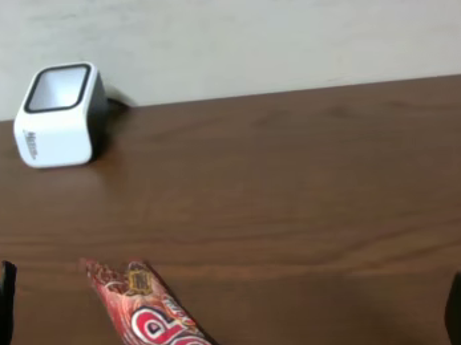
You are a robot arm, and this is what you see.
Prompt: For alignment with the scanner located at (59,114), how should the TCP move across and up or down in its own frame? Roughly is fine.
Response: Left 18 cm; down 8 cm

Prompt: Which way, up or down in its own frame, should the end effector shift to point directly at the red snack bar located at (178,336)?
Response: Down

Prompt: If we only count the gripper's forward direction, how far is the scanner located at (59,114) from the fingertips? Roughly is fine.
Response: About 38 cm

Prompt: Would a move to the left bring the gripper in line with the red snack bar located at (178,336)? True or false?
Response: True

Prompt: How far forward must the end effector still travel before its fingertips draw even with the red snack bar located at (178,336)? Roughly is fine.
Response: About 12 cm

